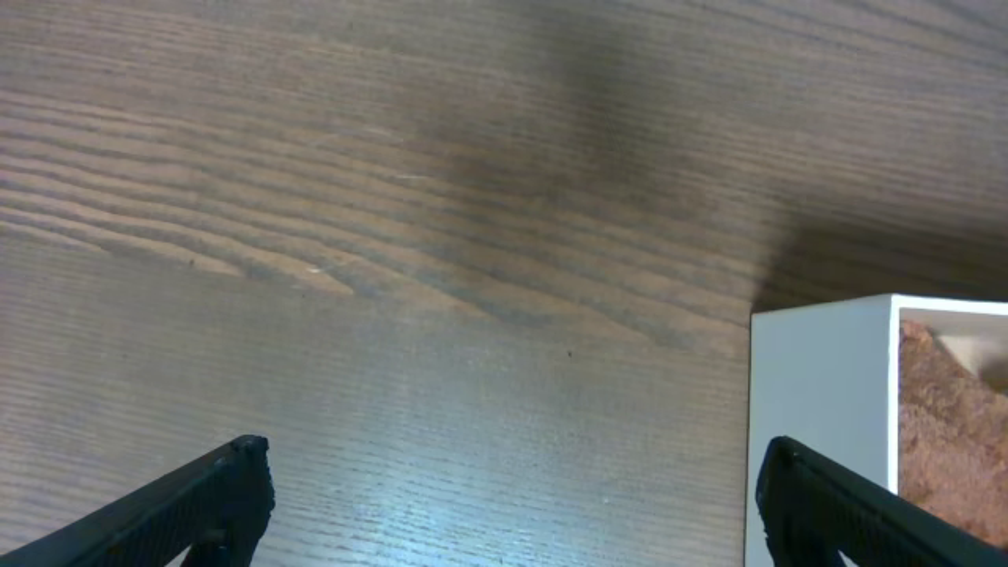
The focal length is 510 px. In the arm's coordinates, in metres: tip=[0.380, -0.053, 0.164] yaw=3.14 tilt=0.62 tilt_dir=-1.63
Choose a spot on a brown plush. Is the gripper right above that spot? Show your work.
Brown plush: at (953, 411)
Spot straight below the gripper: (492, 402)
Offset right in the picture ~ 0.173 m
Offset up in the picture ~ 0.002 m
Picture right, in the arm's axes = (cos(yaw), sin(yaw)) = (cos(3.14), sin(3.14)) = (-1.000, 0.002)
Picture up, in the arm's axes = (-sin(yaw), cos(yaw)) = (-0.002, -1.000)
Move = offset right * picture right + offset up * picture up = 0.173 * (-1.000, 0.002) + 0.002 * (-0.002, -1.000) = (-0.173, -0.002) m
Goal = tip + move = (0.380, -0.053) + (-0.173, -0.002) = (0.207, -0.055) m
Length of the move = sqrt((-0.173)**2 + (-0.002)**2) = 0.173 m
Lined up (within 0.02 m)? 0.173 >= 0.02, so no
